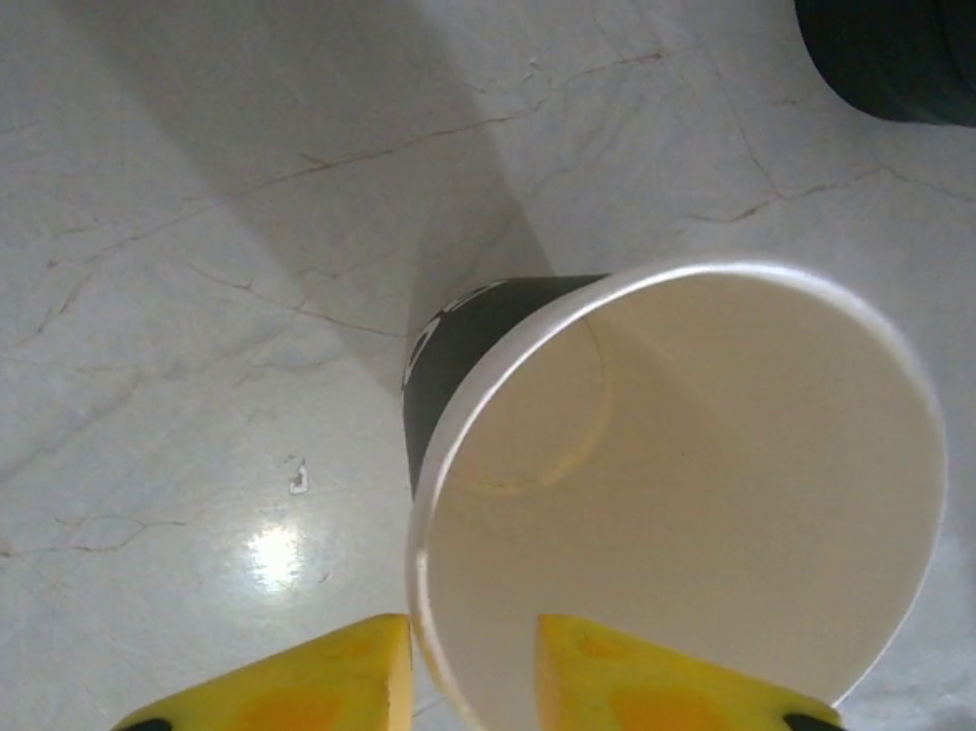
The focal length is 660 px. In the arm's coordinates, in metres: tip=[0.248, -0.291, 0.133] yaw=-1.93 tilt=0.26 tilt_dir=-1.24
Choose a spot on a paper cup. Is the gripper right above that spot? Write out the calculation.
Paper cup: at (679, 518)
Going straight down, the gripper lands at: (393, 414)
Offset right in the picture: about 0.061 m
Offset up in the picture: about -0.010 m
Picture right, in the arm's axes = (cos(yaw), sin(yaw)) = (cos(-1.93), sin(-1.93)) = (-0.352, -0.936)
Picture up, in the arm's axes = (-sin(yaw), cos(yaw)) = (0.936, -0.352)
Move = offset right * picture right + offset up * picture up = 0.061 * (-0.352, -0.936) + (-0.010) * (0.936, -0.352) = (-0.031, -0.054) m
Target = tip + move = (0.248, -0.291) + (-0.031, -0.054) = (0.217, -0.345) m
Distance to move = sqrt((-0.031)^2 + (-0.054)^2) = 0.062 m
Lined up (within 0.02 m)? 0.062 >= 0.02, so no
